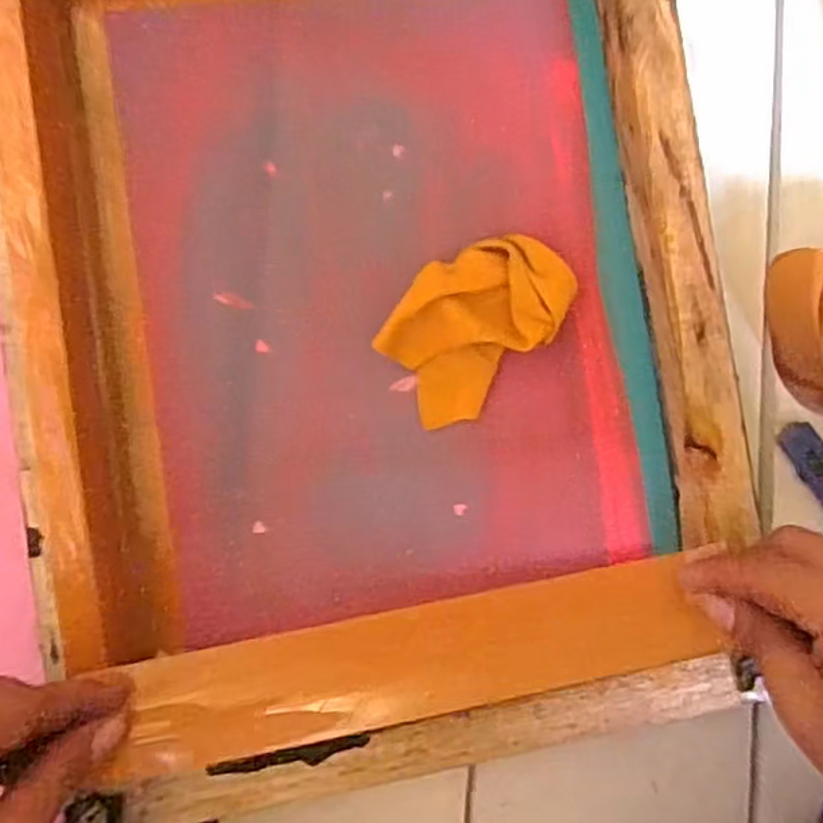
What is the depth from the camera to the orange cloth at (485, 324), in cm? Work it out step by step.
Edge pixels: (569, 265), (419, 420)
True size across the line of sight: about 11.5 cm
Size in the image = sqrt((569 - 419)^2 + (420 - 265)^2) = 216 px
Focal length: about 770 px
Distance = focal length * true size / size in the image = 770 * 11.5 / 216 = 41.0 cm
